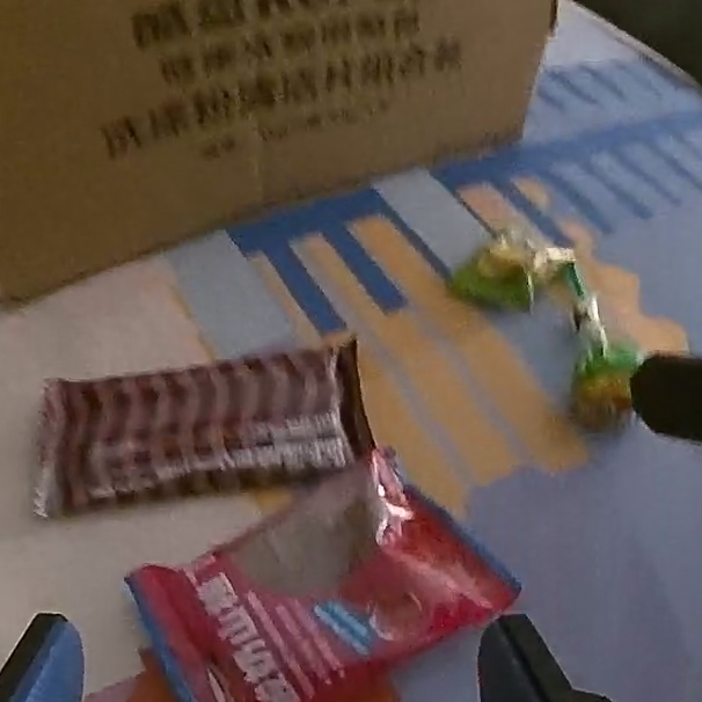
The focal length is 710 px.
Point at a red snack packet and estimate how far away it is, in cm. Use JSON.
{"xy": [319, 623], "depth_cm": 15.8}
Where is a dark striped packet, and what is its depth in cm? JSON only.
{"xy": [197, 426], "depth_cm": 19.8}
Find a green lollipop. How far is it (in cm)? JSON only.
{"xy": [602, 374], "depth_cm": 18.8}
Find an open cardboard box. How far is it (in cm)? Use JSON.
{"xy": [220, 38], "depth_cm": 18.6}
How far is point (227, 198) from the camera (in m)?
0.241
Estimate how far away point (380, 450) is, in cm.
18.5
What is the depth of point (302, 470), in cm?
19.4
